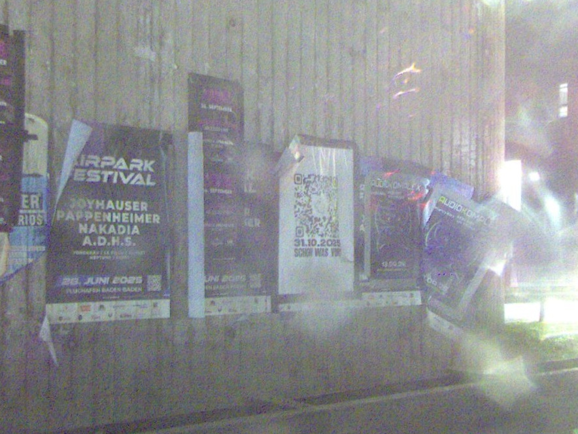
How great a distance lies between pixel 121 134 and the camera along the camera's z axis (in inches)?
110

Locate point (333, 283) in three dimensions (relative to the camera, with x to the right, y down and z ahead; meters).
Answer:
(0.24, 0.36, 3.66)

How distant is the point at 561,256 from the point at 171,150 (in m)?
46.4

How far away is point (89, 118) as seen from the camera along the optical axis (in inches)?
107

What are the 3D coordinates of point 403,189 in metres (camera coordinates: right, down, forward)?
(0.68, -0.16, 4.07)

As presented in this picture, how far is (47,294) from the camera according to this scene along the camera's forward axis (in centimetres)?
258

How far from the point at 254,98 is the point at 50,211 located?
4.10 feet

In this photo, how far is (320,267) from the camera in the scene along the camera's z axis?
359cm

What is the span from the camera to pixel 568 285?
14.1 meters

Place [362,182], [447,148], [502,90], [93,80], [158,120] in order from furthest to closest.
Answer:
[502,90] → [447,148] → [362,182] → [158,120] → [93,80]

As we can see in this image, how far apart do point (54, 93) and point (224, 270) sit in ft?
3.74

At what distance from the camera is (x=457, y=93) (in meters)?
4.49

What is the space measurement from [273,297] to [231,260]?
1.18 ft

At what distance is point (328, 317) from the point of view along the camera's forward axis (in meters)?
3.65

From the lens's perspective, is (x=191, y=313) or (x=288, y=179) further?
(x=288, y=179)

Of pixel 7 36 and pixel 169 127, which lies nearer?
pixel 7 36

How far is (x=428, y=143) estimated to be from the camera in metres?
4.27

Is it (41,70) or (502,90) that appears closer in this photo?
(41,70)

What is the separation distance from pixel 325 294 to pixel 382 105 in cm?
117

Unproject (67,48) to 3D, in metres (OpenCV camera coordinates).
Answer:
(-0.95, -0.69, 2.67)

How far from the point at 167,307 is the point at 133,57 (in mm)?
1108

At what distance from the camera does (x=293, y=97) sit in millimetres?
3550

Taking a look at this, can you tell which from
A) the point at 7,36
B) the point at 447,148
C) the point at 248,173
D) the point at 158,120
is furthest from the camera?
the point at 447,148
